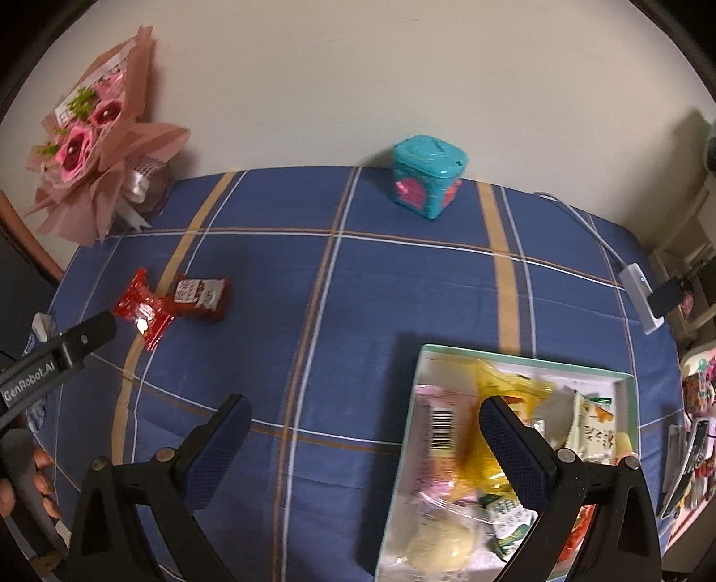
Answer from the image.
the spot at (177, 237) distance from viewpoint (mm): 347
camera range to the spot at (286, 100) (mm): 304
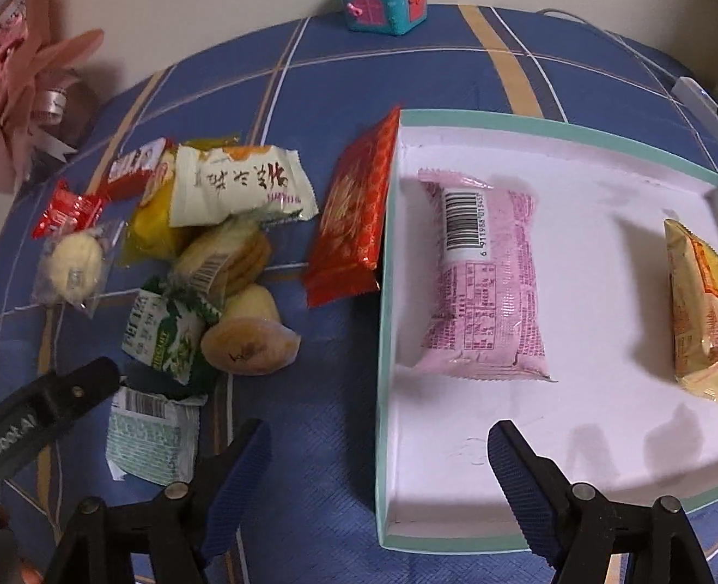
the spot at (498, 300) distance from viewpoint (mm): 132
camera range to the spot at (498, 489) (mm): 131
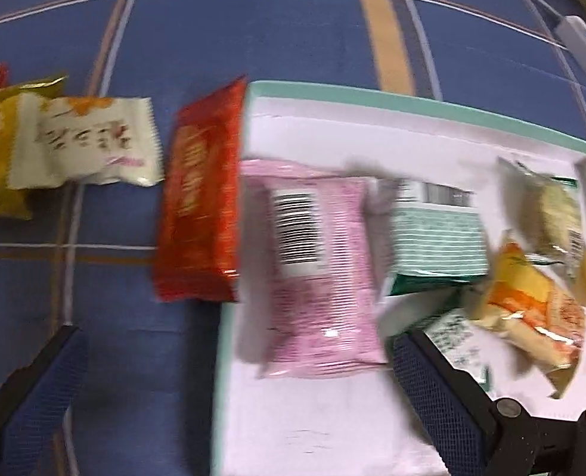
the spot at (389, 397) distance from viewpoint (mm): 183
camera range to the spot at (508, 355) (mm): 196
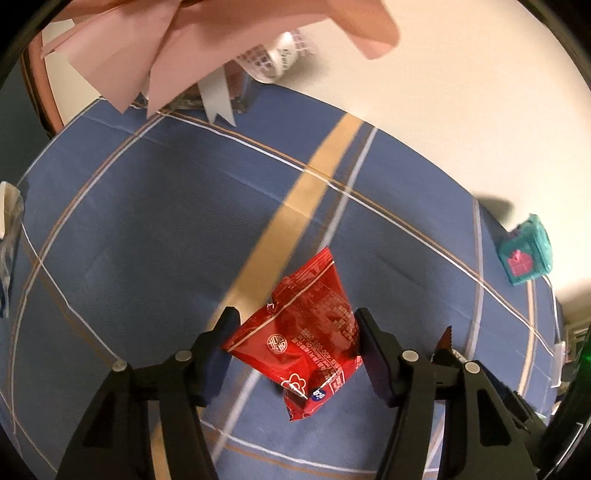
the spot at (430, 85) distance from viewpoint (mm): 192
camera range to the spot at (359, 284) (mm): 179
